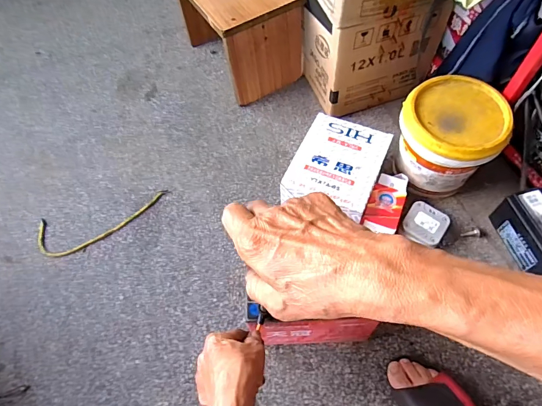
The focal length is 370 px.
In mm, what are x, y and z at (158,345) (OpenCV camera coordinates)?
(-191, 244, 635)

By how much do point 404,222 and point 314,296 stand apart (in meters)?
0.50

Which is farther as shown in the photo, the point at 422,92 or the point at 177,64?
the point at 177,64

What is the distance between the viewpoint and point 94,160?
2.759 feet

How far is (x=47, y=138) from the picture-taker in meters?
0.89

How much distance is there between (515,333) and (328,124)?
60.6cm

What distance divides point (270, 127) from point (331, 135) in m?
0.19

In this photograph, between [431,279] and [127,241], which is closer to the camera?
[431,279]

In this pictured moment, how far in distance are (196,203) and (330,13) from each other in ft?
1.43

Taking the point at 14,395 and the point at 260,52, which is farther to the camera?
the point at 260,52

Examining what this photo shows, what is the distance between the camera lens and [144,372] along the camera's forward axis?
0.61 meters

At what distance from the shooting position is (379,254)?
0.701ft

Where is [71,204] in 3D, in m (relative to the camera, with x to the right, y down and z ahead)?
(-0.421, 0.003, 0.785)

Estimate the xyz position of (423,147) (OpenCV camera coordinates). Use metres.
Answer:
(0.257, -0.094, 0.629)

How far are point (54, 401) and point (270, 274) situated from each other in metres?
0.57

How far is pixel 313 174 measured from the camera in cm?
68.2

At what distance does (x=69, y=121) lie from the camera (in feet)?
3.00

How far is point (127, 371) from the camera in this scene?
0.62m

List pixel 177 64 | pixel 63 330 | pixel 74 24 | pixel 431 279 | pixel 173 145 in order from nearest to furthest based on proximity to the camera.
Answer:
1. pixel 431 279
2. pixel 63 330
3. pixel 173 145
4. pixel 177 64
5. pixel 74 24

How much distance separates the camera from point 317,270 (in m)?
0.23

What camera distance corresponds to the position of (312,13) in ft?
2.47

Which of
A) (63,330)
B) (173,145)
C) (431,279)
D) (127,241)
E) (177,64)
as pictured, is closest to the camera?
(431,279)

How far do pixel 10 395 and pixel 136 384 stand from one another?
8.14 inches
